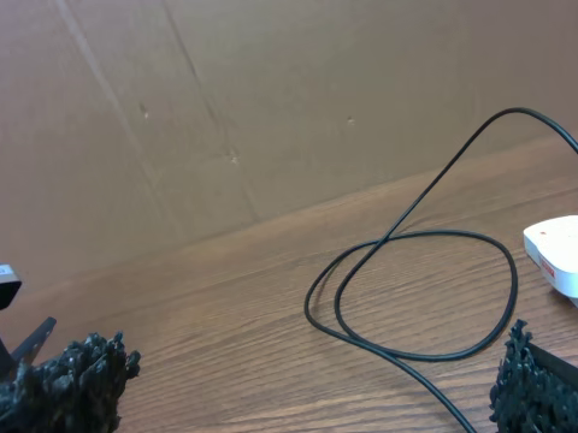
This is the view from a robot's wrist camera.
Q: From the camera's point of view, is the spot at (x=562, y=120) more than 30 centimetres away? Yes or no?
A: yes
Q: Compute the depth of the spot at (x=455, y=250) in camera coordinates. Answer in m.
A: About 0.398 metres.
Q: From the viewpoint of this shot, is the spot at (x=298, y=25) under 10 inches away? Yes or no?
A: no
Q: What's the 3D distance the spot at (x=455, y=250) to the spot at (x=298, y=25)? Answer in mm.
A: About 364 millimetres apart.
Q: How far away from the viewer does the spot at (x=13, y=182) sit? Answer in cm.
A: That's 68.8 centimetres.
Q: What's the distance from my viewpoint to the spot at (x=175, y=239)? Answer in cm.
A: About 70.4 centimetres.
